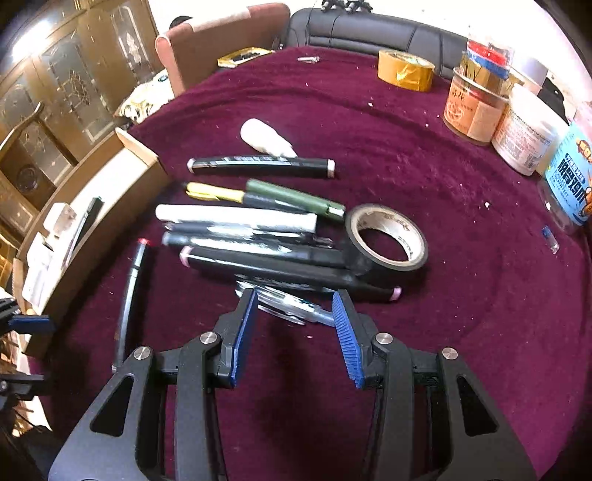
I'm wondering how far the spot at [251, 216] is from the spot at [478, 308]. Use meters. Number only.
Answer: 0.186
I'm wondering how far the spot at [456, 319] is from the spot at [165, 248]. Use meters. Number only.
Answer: 0.234
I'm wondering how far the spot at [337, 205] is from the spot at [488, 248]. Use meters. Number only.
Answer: 0.141
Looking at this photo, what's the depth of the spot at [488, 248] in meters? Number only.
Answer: 0.142
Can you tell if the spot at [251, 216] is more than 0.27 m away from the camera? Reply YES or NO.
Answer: NO
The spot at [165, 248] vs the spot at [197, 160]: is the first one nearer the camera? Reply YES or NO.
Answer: YES
